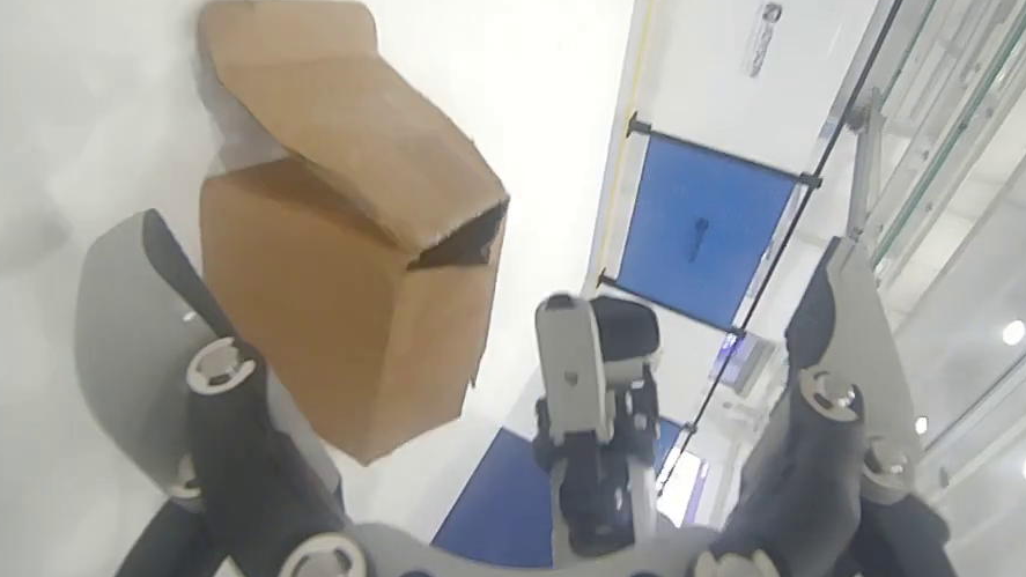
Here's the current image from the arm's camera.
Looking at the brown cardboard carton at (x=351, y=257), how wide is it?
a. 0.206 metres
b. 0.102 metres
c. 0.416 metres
b.
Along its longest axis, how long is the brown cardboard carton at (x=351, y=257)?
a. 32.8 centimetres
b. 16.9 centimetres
b.
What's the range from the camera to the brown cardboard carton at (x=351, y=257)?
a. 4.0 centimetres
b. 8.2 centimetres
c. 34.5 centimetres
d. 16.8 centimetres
d.
